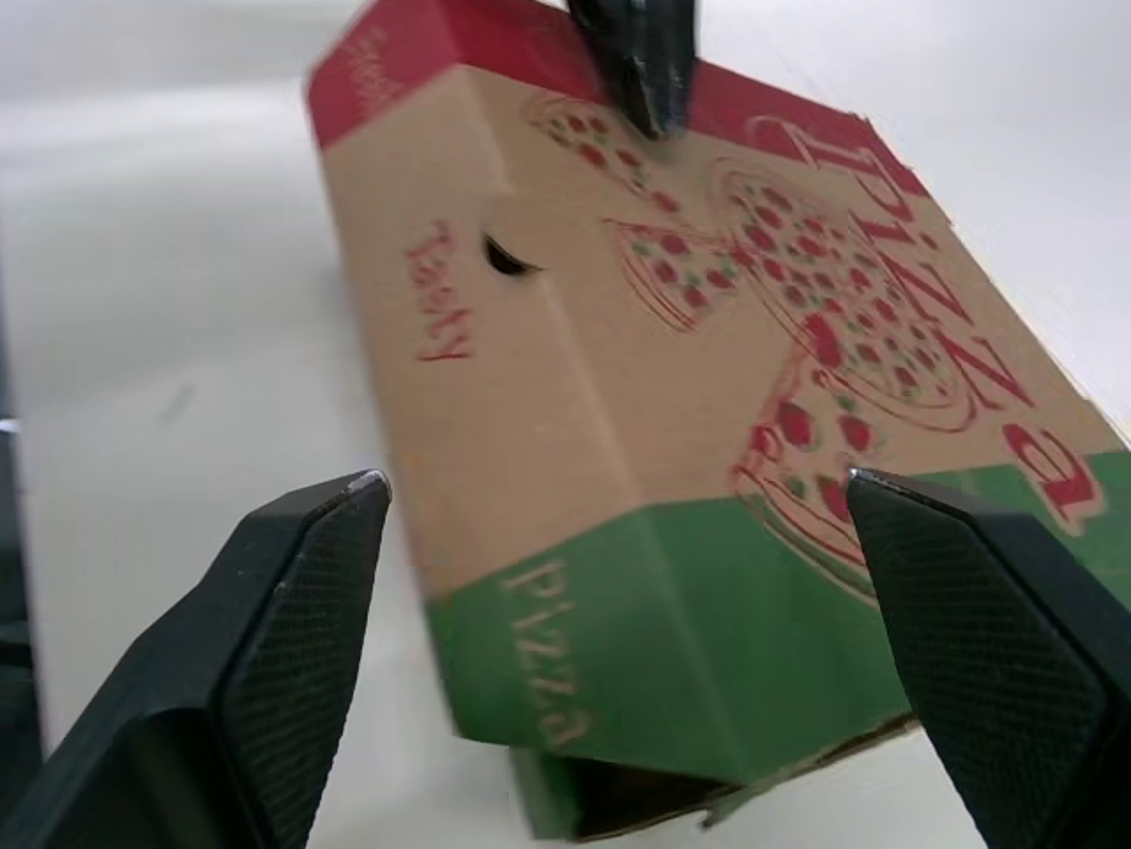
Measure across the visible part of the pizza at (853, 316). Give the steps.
Physical size ≈ 9.8 cm
Edges: (731, 168), (947, 430)
Size in the image = √((947 - 731)² + (430 - 168)²) = 340 px
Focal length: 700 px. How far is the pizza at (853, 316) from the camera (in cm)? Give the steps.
Distance = focal length · physical size / size in the image = 700 · 9.8 / 340 = 20.2 cm
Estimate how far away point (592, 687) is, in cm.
10.8
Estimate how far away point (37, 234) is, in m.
0.240
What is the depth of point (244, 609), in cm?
6.3
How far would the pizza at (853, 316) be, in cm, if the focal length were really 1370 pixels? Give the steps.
Distance = focal length · physical size / size in the image = 1370 · 9.8 / 340 = 39.5 cm
